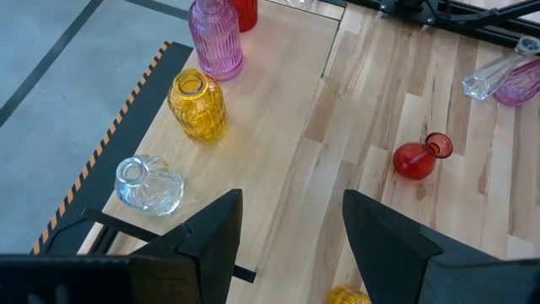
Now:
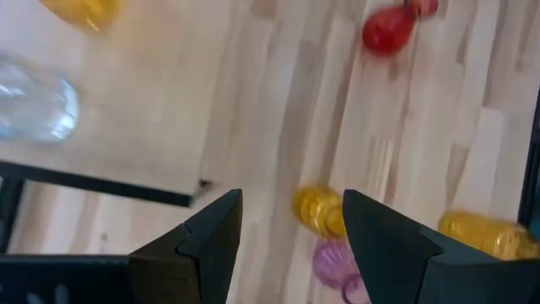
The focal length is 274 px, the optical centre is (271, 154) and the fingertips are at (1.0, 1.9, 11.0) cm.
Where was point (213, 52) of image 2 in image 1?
[282, 168]
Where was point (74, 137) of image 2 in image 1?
[175, 215]
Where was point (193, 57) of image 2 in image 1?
[268, 169]
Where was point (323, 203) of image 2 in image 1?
[355, 301]
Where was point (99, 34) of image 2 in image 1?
[208, 148]
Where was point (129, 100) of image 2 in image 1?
[218, 194]
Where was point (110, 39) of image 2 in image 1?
[214, 152]
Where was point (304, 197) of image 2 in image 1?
[337, 295]
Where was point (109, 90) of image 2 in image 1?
[205, 186]
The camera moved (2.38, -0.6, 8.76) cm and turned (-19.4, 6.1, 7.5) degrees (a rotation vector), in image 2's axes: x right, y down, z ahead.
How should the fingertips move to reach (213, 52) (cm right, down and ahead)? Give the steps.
Match in image 1: (282, 168)
Lens distortion: small
Corrected for the turn = (282, 168) rotated by (19.4, -6.1, -7.5) degrees = (248, 73)
Disparity in x = 248 - 213 = 35 px
Pixels from centre = 248 - 271 = -23 px
Depth = (focal length * move right - pixels from centre * move ahead) / disparity = (274 * 2.38 - (-23) * 8.76) / 35 = (652.12 - (-201.48)) / 35 = 853.6 / 35 = 24.4 cm
Right of the camera = (x - centre x) * depth / focal length = (213 - 271) * 24.4 / 274 = -5.2 cm
Down from the camera = (y - centre y) * depth / focal length = (52 - 154) * 24.4 / 274 = -9.1 cm
From the fingertips = (right, down, depth) - fingertips = (-5.2, -9.1, 24.4) - (1.0, 1.9, 11.0) = (-6.2, -11.0, 13.4) cm
Between the fingers? no
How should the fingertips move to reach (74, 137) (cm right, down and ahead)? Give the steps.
Match in image 1: (175, 215)
Lens distortion: small
Corrected for the turn = (175, 215) rotated by (19.4, -6.1, -7.5) degrees = (147, 136)
Disparity in x = 147 - 74 = 73 px
Pixels from centre = 147 - 271 = -124 px
Depth = (focal length * move right - pixels from centre * move ahead) / disparity = (274 * 2.38 - (-124) * 8.76) / 73 = (652.12 - (-1086.24)) / 73 = 1738.36 / 73 = 23.8 cm
Right of the camera ~ -17.3 cm
Down from the camera ~ -1.5 cm
From the fingertips = (right, down, depth) - fingertips = (-17.3, -1.5, 23.8) - (1.0, 1.9, 11.0) = (-18.3, -3.4, 12.8) cm
Between the fingers? no
